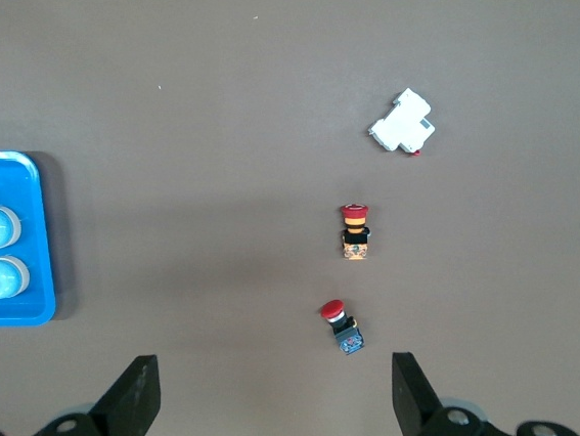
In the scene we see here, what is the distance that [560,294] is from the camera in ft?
1.946

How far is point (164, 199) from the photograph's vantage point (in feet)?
1.964

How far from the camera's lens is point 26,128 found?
23.19 inches

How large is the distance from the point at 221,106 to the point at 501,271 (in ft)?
1.595

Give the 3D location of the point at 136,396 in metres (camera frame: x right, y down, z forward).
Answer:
(-0.050, 0.058, 0.130)

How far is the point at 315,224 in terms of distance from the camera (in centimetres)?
59.4

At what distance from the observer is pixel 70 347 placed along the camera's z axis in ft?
2.132

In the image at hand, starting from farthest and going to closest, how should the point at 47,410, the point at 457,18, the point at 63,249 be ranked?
the point at 47,410, the point at 63,249, the point at 457,18

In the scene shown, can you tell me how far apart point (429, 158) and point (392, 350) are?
30.5 cm

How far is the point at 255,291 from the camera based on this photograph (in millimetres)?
617

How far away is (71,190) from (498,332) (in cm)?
69.4

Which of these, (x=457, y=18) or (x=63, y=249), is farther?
(x=63, y=249)

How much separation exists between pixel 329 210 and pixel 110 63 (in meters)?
0.378

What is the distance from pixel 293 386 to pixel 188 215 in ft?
1.056

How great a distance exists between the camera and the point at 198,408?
65.8cm

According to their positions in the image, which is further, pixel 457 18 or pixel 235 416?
pixel 235 416

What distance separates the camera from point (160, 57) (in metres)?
0.562

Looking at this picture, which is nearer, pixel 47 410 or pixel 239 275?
pixel 239 275

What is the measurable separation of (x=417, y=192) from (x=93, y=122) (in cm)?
48.6

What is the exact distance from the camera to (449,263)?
59.4 centimetres

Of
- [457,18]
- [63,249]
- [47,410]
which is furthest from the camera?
[47,410]

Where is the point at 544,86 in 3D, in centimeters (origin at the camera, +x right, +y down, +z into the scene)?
(35.9, -18.6, 54.2)

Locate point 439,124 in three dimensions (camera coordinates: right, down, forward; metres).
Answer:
(0.214, -0.134, 0.558)
